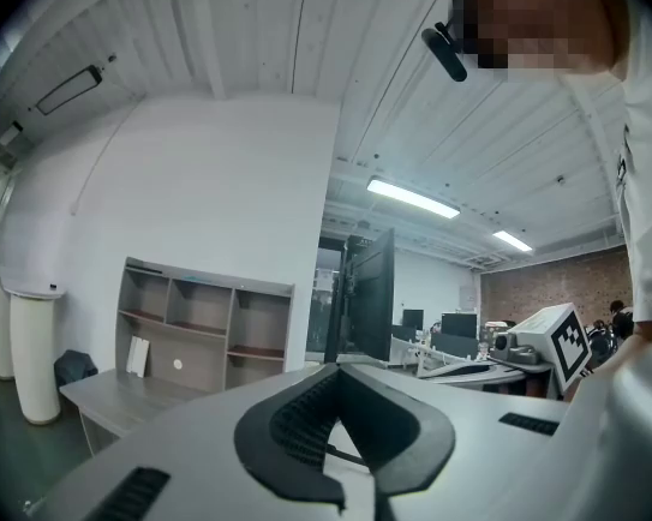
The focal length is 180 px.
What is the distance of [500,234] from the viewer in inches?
85.04

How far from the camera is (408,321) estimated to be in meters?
3.04

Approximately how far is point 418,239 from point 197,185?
391.2cm

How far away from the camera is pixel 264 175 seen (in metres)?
1.04

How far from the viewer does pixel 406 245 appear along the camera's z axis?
3.73m

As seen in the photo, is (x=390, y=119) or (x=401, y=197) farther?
(x=401, y=197)

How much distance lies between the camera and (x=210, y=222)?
91.8cm

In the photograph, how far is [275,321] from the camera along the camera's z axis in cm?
86.5

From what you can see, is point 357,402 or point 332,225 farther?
point 332,225

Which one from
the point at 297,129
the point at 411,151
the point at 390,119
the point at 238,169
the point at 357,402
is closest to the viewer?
the point at 357,402

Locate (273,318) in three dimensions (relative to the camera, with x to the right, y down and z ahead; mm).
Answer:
(-268, 291, 866)

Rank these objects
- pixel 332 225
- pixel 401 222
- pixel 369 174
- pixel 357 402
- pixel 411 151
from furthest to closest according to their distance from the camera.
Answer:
1. pixel 332 225
2. pixel 401 222
3. pixel 369 174
4. pixel 411 151
5. pixel 357 402

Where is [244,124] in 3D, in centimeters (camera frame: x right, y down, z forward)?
(-60.4, -100.6, 111.2)

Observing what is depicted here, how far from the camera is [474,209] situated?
7.719 ft

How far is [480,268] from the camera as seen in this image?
392.0cm

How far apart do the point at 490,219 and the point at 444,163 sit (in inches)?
66.25

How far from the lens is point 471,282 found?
4118mm

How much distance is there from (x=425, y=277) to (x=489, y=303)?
2.08 m

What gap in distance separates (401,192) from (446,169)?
764 millimetres

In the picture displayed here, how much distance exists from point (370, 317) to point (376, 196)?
208.6 centimetres

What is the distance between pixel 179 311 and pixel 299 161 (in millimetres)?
1117

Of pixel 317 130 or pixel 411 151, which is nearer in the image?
pixel 317 130

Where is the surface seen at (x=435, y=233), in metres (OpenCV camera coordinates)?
(1.993, -0.519, 2.987)
